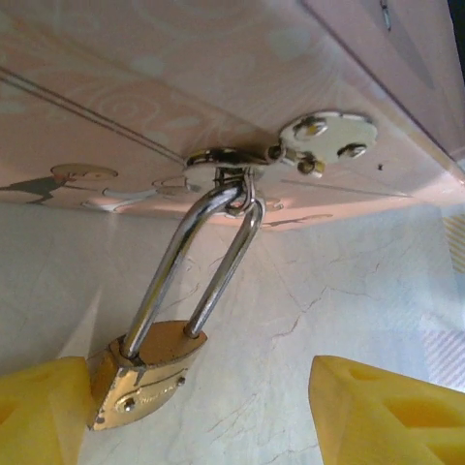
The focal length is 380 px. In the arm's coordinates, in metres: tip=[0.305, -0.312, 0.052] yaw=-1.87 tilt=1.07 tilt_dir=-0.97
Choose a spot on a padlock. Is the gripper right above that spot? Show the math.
Padlock: pixel (145, 373)
Going straight down, the gripper lands at: (172, 376)
Error right in the picture ≈ -0.009 m
Error up in the picture ≈ 0.001 m
Picture right, in the arm's axes = (cos(yaw), sin(yaw)) = (cos(-1.87), sin(-1.87)) = (-0.295, -0.956)
Picture up, in the arm's axes = (-sin(yaw), cos(yaw)) = (0.956, -0.295)
Move = error right × picture right + error up × picture up = -0.009 × (-0.295, -0.956) + 0.001 × (0.956, -0.295) = (0.004, 0.008) m
Target = tip + move = (0.305, -0.312) + (0.004, 0.008) = (0.309, -0.304) m
Length of the move = √(0.004² + 0.008²) = 0.009 m
Lined up (within 0.02 m)? 0.009 < 0.02, so yes
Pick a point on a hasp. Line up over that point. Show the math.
Hasp: pixel (226, 155)
Going straight down, the gripper lands at: (172, 376)
Error right in the picture ≈ -0.026 m, after correcting for the viewing angle (in raw pixels, the point is right of the landing spot)
Error up in the picture ≈ 0.039 m
Picture right, in the arm's axes = (cos(yaw), sin(yaw)) = (cos(-1.87), sin(-1.87)) = (-0.295, -0.956)
Picture up, in the arm's axes = (-sin(yaw), cos(yaw)) = (0.956, -0.295)
Move = error right × picture right + error up × picture up = -0.026 × (-0.295, -0.956) + 0.039 × (0.956, -0.295) = (0.045, 0.013) m
Target = tip + move = (0.305, -0.312) + (0.045, 0.013) = (0.350, -0.299) m
Length of the move = √(0.045² + 0.013²) = 0.047 m
Lined up before moving (within 0.02 m)? 0.047 ≥ 0.02, so no
